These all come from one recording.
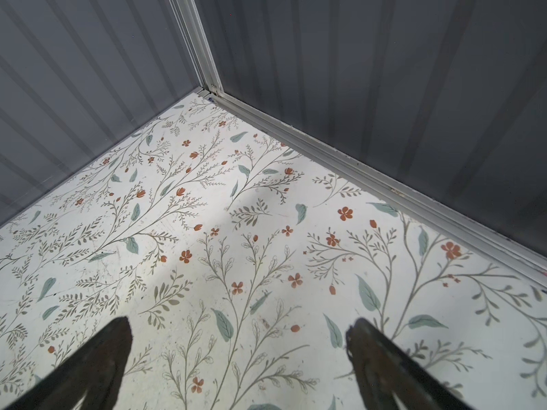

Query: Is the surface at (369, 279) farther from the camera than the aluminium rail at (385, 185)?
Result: nope
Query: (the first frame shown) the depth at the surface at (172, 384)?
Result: 0.21 m
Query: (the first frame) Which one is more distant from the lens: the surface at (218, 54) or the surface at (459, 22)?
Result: the surface at (218, 54)
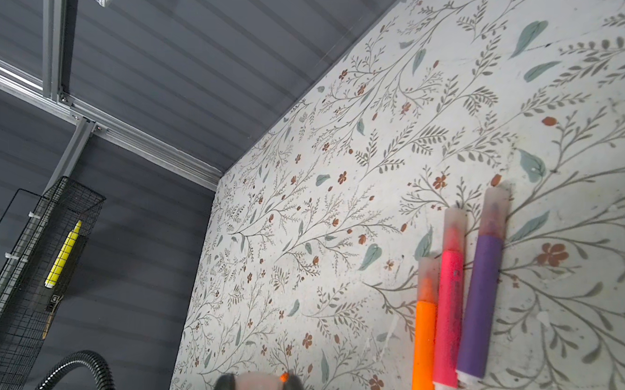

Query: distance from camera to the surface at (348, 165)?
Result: 0.44 m
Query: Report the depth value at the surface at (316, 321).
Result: 0.37 m
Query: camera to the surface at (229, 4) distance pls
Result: 0.54 m
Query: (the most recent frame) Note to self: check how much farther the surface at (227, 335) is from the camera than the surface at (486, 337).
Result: 0.28 m
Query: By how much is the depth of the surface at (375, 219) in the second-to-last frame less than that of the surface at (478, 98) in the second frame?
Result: 0.06 m
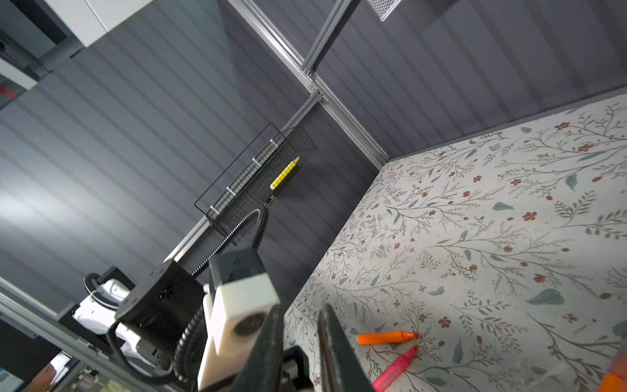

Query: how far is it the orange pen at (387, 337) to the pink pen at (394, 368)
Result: 0.04 m
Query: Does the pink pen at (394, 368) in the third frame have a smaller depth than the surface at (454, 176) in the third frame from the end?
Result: nope
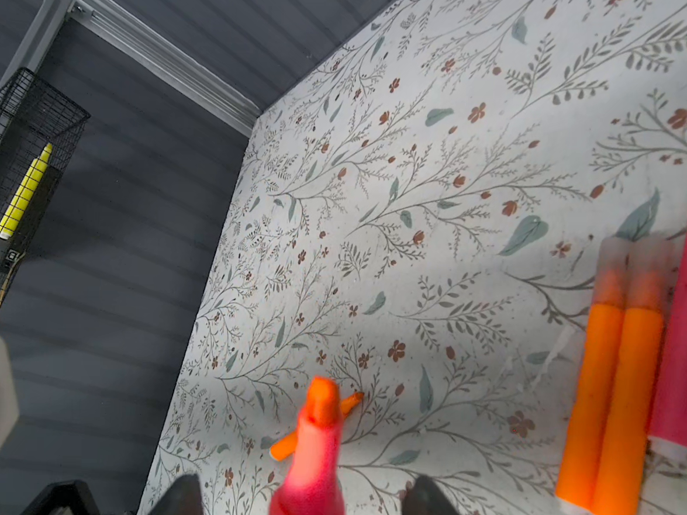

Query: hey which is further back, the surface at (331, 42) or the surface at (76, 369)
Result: the surface at (331, 42)
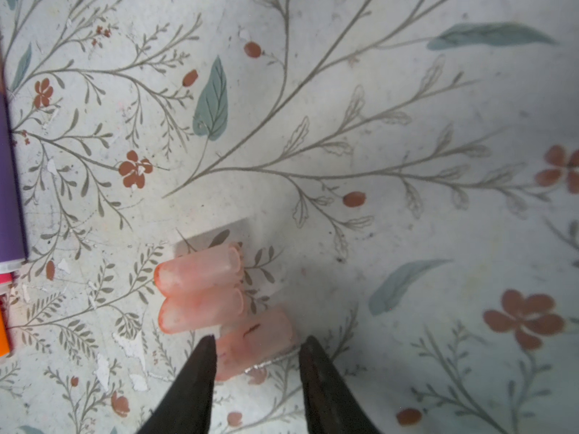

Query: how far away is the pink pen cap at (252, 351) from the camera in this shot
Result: 0.10 m
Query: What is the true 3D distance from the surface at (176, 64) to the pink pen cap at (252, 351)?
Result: 0.12 m
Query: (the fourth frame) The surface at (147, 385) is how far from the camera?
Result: 0.63 m
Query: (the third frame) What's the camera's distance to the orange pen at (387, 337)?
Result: 0.37 m
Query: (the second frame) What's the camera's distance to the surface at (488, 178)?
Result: 0.28 m
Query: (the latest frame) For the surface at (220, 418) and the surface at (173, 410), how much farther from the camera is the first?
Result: 0.05 m
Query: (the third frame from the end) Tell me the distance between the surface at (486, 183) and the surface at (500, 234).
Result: 0.13 m
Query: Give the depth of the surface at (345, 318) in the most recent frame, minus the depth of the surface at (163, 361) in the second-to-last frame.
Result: -0.56 m
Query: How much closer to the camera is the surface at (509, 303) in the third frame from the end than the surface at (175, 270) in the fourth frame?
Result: 0.41 m
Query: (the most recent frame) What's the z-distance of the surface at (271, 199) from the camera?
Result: 0.10 m
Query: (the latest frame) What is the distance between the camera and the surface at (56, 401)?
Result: 0.13 m
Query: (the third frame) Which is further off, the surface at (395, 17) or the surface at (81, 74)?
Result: the surface at (81, 74)
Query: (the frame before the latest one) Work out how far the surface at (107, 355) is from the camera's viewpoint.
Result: 0.60 m
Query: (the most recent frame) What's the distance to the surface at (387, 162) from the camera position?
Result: 0.09 m
